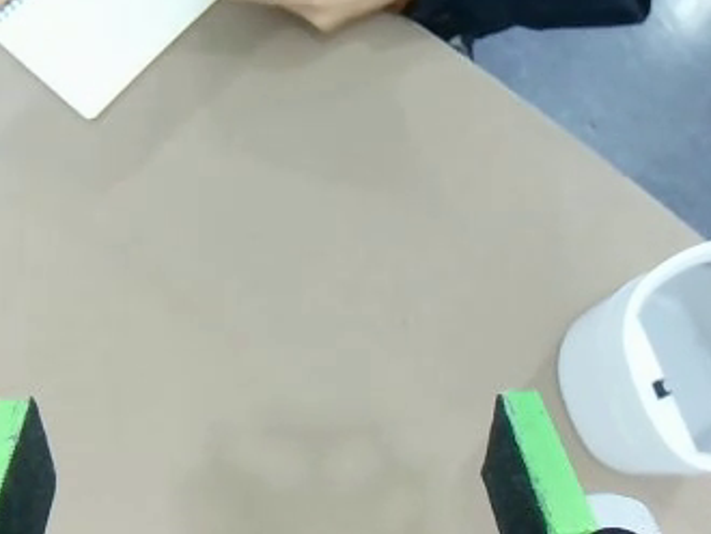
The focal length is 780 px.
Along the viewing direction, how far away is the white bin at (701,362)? ~55 cm
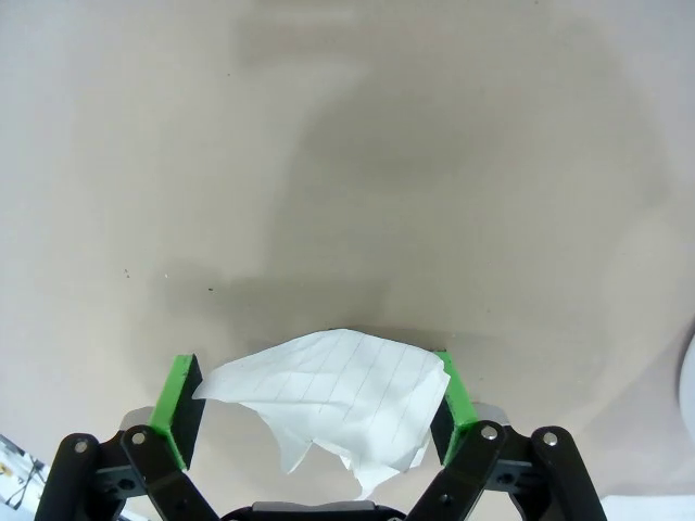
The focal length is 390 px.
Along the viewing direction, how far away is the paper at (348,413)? ~10 cm
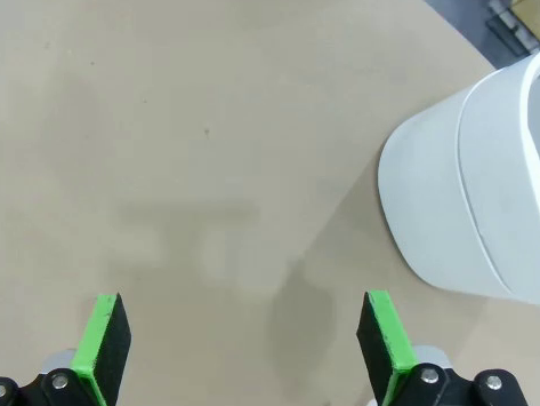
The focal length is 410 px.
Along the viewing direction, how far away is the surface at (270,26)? ~27 cm
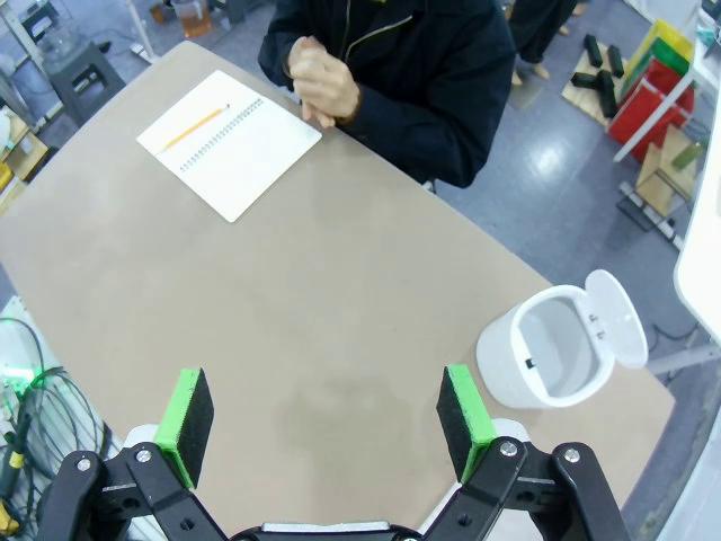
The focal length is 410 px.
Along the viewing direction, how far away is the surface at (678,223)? ~166 cm
